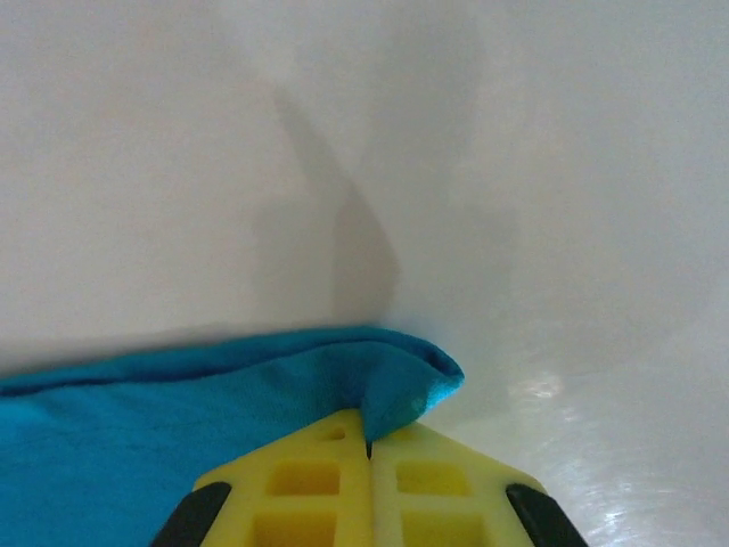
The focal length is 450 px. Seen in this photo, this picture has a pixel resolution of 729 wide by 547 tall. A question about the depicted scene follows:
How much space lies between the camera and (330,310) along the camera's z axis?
0.290 ft

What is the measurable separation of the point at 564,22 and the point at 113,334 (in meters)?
0.102

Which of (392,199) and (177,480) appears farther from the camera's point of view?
(177,480)

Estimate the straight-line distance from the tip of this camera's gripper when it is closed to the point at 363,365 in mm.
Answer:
14

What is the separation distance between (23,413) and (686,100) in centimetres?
14.6

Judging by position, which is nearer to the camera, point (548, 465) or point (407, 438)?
point (407, 438)

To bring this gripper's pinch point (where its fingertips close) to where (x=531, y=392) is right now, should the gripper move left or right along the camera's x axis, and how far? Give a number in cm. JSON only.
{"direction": "right", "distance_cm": 3.4}

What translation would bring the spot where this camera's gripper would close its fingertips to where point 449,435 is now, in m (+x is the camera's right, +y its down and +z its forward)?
(0.018, 0.003, 0.006)

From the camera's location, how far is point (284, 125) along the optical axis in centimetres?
7.6

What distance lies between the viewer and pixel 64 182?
8.2 centimetres

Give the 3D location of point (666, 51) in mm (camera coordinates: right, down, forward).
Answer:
(47, -34, 69)

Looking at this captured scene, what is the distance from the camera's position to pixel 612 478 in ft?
0.329

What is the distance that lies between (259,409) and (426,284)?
0.156 ft

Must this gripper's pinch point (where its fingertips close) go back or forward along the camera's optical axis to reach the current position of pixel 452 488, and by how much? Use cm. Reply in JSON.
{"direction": "back", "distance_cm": 2.2}

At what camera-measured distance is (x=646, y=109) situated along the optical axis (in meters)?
0.072

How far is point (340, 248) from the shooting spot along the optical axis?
83mm

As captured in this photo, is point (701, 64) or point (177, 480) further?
point (177, 480)

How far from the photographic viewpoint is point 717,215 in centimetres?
7.7

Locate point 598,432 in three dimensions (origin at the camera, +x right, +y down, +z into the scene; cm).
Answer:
(5.1, 3.4, 9.6)

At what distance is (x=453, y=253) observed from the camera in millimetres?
83

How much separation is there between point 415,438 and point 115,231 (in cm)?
6.8

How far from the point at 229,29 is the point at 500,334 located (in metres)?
0.072

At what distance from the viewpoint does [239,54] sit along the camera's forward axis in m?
0.071

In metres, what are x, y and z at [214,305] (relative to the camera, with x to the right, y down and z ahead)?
(-0.029, 0.006, 0.089)

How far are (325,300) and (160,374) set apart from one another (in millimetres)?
43
